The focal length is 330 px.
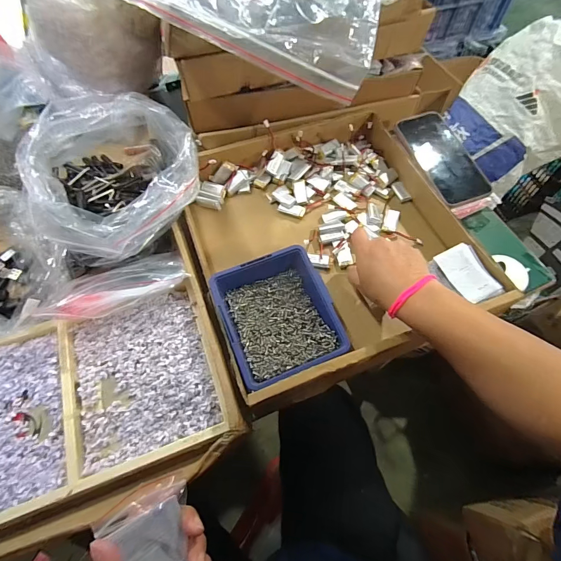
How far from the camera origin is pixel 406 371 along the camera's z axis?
1069 mm

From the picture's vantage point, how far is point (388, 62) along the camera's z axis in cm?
52.7

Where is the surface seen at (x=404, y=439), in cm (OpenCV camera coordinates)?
(39.2, 50.4, 105.0)

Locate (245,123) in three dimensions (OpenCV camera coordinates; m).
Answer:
(-0.058, -0.256, 0.540)

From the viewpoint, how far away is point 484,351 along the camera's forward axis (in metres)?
0.285

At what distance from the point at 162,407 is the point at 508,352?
34.1 centimetres

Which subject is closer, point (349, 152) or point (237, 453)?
point (349, 152)

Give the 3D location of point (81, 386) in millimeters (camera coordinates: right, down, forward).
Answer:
(-229, 121, 379)

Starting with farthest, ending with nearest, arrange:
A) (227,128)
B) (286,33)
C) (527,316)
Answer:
(527,316), (227,128), (286,33)

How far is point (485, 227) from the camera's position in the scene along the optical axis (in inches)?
20.17

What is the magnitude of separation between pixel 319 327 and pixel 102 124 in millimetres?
375

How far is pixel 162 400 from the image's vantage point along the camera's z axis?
0.366 metres

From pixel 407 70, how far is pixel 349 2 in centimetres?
18.3

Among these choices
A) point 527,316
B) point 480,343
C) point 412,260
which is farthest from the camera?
point 527,316

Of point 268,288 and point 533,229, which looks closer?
point 268,288

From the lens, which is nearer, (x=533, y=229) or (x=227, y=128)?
(x=227, y=128)

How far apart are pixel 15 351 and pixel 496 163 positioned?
4.034 ft

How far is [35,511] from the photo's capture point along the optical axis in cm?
31.3

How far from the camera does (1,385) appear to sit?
1.239 ft

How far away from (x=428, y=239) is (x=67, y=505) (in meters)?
0.532

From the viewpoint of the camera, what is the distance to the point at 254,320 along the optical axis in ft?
1.300

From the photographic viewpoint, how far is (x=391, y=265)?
1.174 ft

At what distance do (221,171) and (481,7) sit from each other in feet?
4.857
